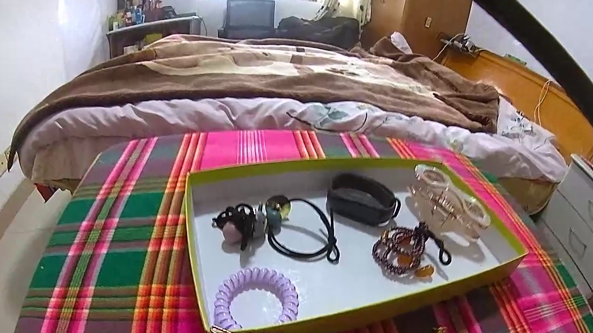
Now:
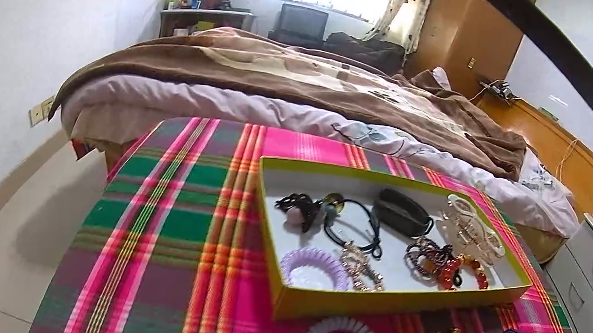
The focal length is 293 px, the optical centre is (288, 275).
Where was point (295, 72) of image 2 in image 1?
[245, 66]
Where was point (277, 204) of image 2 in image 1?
[214, 222]
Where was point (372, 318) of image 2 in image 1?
out of view
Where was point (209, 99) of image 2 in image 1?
[156, 114]
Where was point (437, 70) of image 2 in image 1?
[394, 35]
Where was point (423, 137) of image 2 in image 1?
[388, 105]
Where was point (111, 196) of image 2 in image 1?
[51, 251]
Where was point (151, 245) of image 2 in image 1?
[89, 299]
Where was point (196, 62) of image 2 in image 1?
[142, 78]
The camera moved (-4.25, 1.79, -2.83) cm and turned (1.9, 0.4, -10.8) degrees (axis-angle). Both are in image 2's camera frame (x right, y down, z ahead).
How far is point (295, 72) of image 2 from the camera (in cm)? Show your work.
Match in image 1: (245, 66)
Lens distortion: too large to triangulate
Depth ≈ 86.8 cm
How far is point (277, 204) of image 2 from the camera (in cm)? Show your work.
Match in image 1: (214, 222)
Lens distortion: small
Corrected for the turn = (214, 222) rotated by (-1.9, -0.4, 10.8) degrees = (223, 219)
Parallax in x = 223 − 277 = -54 px
Pixels from centre = 223 − 288 = -65 px
Depth = (focal length × move right − pixels from centre × move ahead) / parallax = (293 × (-4.25) − (-65) × (-2.83)) / (-54) = (-1245.25 − 183.95) / (-54) = -1429.2 / (-54) = 26.5 cm
